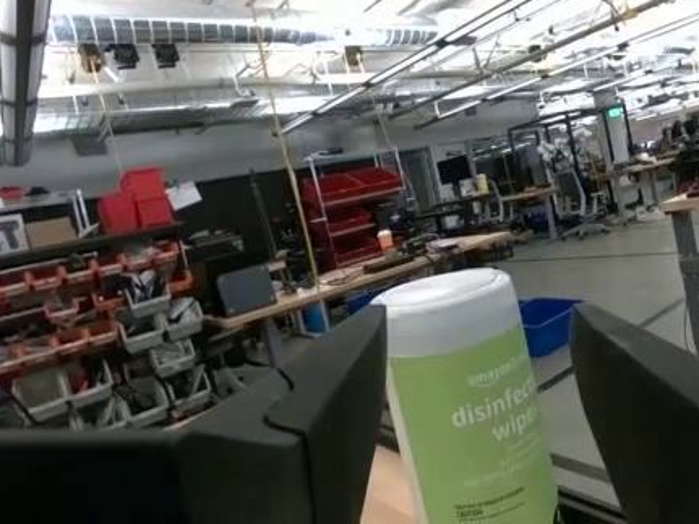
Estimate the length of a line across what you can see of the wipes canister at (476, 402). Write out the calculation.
Real span ≈ 9.9 cm
Opposite edges: (392, 418), (536, 391)
Apparent span = √((536 − 392)² + (418 − 391)²) = 147 px
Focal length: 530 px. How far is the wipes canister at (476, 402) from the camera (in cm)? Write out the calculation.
Distance from the camera = focal length × real span ÷ apparent span = 530 × 9.9 ÷ 147 = 35.7 cm
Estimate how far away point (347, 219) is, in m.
5.089
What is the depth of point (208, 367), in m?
2.315
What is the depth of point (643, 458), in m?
0.077
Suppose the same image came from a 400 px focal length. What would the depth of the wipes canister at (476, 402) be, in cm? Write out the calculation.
Distance from the camera = focal length × real span ÷ apparent span = 400 × 9.9 ÷ 147 = 26.9 cm
